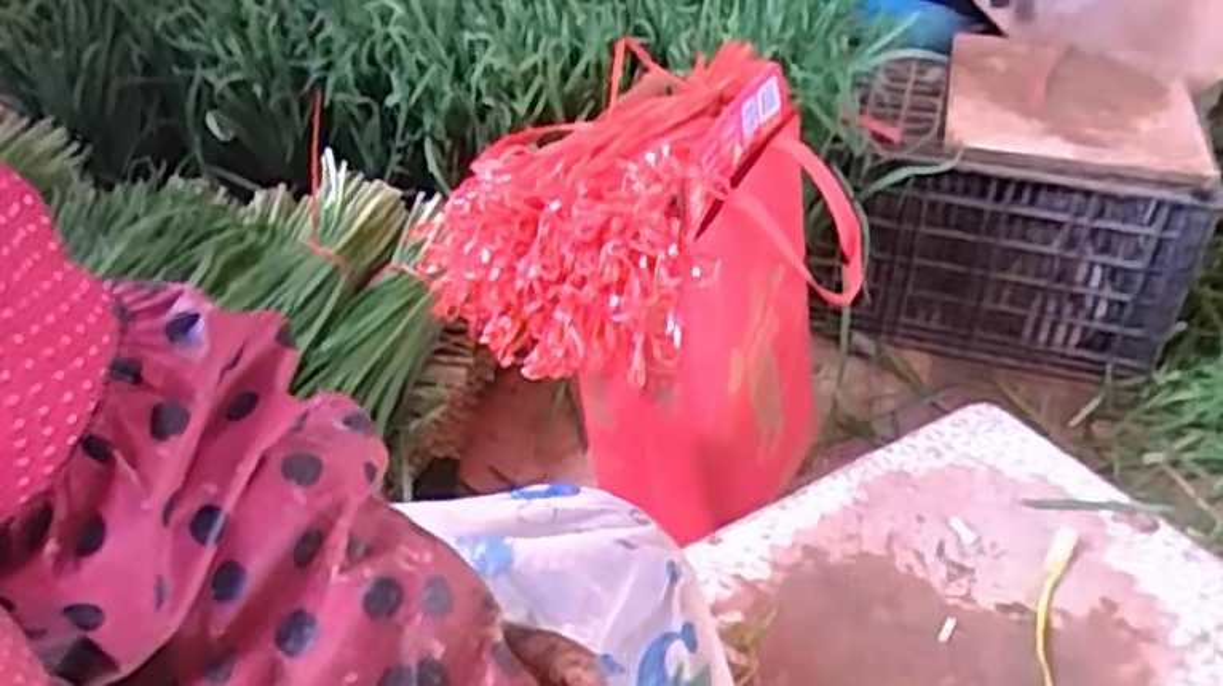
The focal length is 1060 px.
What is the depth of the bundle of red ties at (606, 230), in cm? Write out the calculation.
Edges: (721, 46), (561, 378)
Actual size ≈ 32.2 cm
Apparent size = √((721 - 561)² + (378 - 46)²) = 369 px
Distance from the camera = focal length · actual size / apparent size = 1060 · 32.2 / 369 = 92.5 cm
